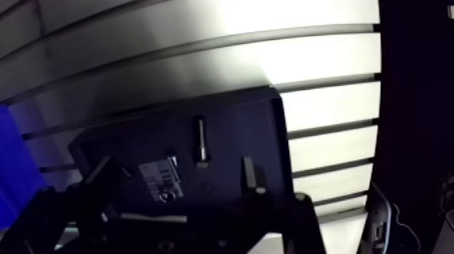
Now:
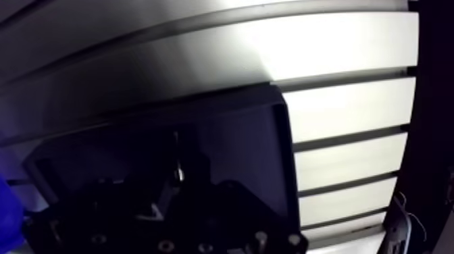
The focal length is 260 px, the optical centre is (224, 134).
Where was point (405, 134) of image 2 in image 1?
[376, 126]
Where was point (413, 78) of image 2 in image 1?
[378, 82]
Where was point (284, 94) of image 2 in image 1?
[280, 94]
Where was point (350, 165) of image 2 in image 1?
[332, 151]
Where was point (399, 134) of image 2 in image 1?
[370, 126]
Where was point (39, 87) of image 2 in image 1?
[88, 85]
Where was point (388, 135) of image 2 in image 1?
[361, 127]
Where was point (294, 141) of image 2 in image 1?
[288, 130]
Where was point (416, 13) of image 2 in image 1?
[378, 33]
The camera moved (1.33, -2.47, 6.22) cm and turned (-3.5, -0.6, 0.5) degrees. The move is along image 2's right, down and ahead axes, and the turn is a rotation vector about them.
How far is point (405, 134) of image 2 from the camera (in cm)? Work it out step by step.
In image 1: (376, 126)
Lens distortion: too large to triangulate
Depth by eye ≈ 18.1 cm
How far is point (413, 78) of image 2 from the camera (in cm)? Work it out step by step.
In image 1: (378, 82)
Lens distortion: too large to triangulate
Depth by eye ≈ 15.7 cm
